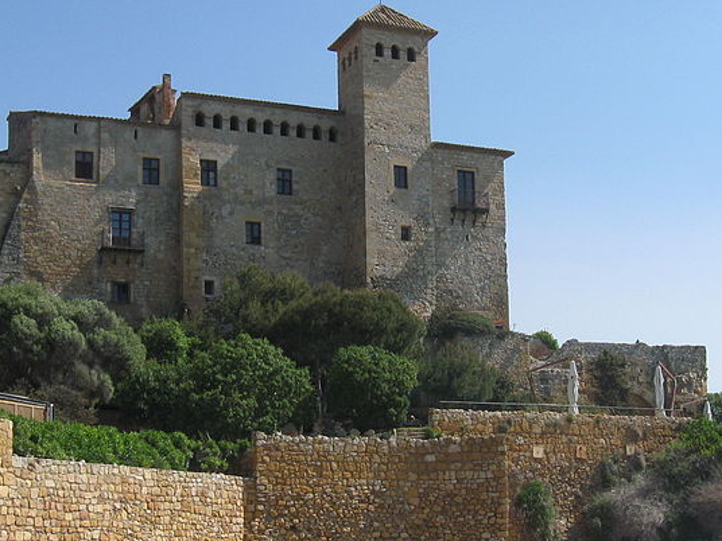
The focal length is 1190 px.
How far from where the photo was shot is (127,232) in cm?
3951

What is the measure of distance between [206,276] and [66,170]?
5.70m

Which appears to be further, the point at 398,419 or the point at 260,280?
the point at 260,280

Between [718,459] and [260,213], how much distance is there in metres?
19.4

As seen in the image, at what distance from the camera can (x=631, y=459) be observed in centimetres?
2643

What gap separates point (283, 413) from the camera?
89.7ft

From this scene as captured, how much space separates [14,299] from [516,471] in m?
13.7

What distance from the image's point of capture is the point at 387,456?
23.3 metres

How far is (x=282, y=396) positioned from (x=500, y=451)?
587cm

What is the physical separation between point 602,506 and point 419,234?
714 inches

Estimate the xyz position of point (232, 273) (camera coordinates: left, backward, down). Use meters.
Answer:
(4.33, -40.08, 0.12)

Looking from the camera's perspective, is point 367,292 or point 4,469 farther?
point 367,292

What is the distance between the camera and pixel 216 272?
3999 centimetres

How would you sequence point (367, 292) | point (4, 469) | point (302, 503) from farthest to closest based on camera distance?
point (367, 292) > point (302, 503) > point (4, 469)

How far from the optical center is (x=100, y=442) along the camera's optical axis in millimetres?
21254

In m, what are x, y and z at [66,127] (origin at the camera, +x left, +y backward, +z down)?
(9.65, -39.20, -4.70)

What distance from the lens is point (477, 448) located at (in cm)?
2383

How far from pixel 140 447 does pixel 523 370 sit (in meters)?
18.7

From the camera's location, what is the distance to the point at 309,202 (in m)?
42.1

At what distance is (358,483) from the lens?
23.0m

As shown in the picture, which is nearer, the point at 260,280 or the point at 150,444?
the point at 150,444

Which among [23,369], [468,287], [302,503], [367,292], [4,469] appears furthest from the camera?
[468,287]

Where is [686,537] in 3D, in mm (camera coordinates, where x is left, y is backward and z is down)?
(-6877, -25094, 5654)
